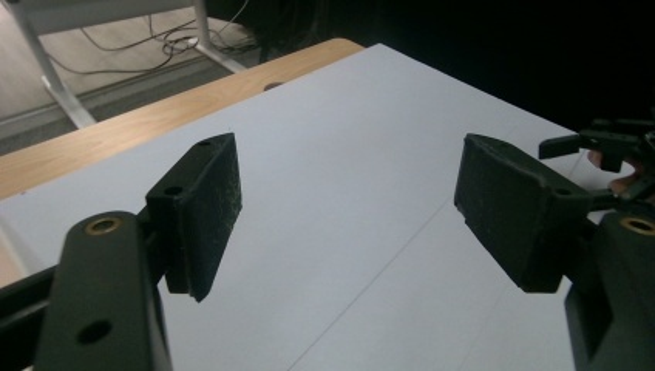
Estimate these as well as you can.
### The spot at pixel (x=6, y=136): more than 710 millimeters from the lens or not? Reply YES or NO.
YES.

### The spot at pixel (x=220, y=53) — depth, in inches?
~77.9 inches.

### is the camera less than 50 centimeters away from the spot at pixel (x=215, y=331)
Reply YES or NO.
YES.

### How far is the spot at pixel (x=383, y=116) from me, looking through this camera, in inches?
~19.1 inches.

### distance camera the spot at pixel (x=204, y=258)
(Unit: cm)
~8.4 centimeters.

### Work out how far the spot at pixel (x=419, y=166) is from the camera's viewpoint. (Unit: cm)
~41.7 centimeters.

